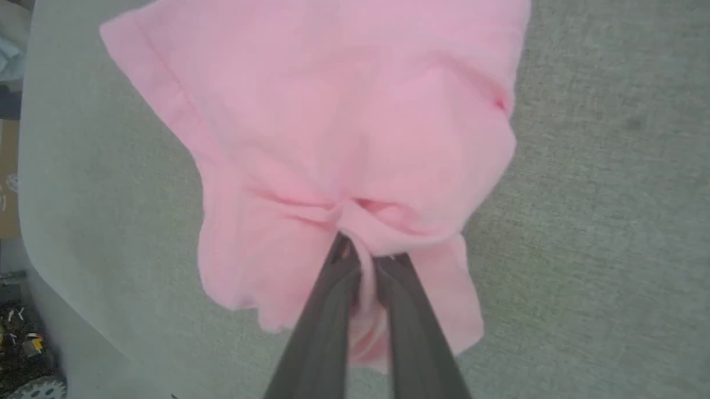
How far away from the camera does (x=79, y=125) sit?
9.75 inches

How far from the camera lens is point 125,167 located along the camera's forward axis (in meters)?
0.22

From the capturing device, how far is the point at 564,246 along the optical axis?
0.388ft

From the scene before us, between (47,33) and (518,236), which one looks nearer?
(518,236)

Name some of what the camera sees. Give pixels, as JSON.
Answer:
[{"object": "garment", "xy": [346, 122]}]

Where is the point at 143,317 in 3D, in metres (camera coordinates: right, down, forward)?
(-0.171, 0.095, 0.228)

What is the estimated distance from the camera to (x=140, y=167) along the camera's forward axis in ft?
0.70

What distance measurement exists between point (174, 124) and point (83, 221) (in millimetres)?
193

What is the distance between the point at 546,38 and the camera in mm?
120

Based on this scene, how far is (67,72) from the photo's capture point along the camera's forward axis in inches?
10.21

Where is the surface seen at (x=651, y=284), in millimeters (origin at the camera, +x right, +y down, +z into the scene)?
(117, 34, 107)

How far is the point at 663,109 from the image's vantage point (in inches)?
4.14

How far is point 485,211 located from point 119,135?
10.67 inches

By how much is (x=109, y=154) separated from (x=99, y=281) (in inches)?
4.48

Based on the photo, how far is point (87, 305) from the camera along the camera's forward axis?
26.4 centimetres

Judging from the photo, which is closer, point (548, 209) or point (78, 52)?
point (548, 209)

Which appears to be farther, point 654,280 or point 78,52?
point 78,52

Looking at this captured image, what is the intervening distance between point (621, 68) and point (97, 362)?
1.488 feet
